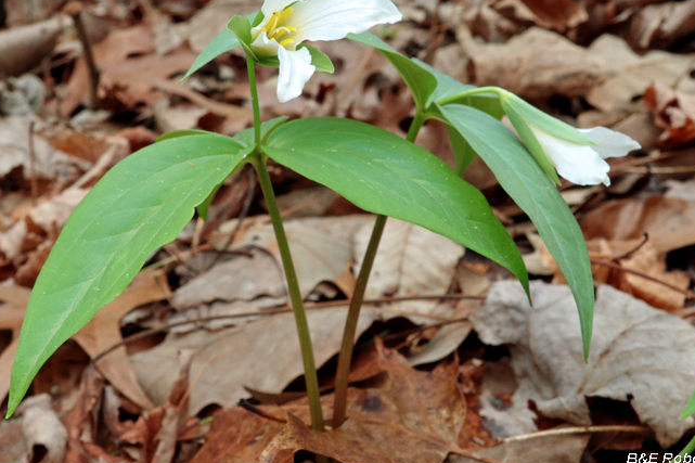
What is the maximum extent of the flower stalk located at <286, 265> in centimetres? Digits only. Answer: 13.8
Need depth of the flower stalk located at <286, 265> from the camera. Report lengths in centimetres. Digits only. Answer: 27.1
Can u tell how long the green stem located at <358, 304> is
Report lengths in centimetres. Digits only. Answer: 12.6
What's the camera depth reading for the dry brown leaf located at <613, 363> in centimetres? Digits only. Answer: 32.5
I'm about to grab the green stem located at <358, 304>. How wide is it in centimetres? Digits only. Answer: 0.4
